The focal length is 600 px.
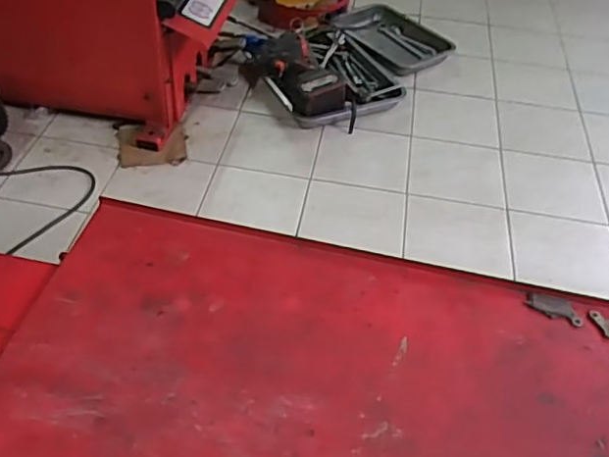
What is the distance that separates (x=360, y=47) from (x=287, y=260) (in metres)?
0.864

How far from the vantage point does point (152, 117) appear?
125.8 centimetres

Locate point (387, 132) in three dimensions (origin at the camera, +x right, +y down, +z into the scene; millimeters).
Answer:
(184, -212, 1347)

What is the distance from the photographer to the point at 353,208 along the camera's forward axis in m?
1.180

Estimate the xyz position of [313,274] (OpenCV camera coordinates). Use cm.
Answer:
(1.2, 6.2, 82.8)

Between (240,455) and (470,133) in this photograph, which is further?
(470,133)

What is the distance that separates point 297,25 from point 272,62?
150 mm

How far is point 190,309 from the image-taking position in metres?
0.763

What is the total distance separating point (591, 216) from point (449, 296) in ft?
1.789

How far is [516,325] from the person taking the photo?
79.2cm

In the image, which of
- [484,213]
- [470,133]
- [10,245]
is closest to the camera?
[10,245]

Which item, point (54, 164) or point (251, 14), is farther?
point (251, 14)

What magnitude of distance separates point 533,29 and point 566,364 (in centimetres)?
120.1

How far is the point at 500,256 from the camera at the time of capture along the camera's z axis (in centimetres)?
111.3

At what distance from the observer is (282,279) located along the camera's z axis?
813mm

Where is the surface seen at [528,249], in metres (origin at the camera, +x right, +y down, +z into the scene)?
(0.405, 0.038, 1.114)

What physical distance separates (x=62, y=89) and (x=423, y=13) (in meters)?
1.014

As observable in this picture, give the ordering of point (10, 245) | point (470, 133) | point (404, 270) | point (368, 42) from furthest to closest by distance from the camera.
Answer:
1. point (368, 42)
2. point (470, 133)
3. point (10, 245)
4. point (404, 270)

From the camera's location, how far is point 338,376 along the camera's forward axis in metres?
0.721

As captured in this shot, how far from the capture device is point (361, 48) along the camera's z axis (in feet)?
5.018

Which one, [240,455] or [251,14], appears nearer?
[240,455]

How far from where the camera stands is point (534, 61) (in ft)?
5.152

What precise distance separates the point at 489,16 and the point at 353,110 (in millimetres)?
672
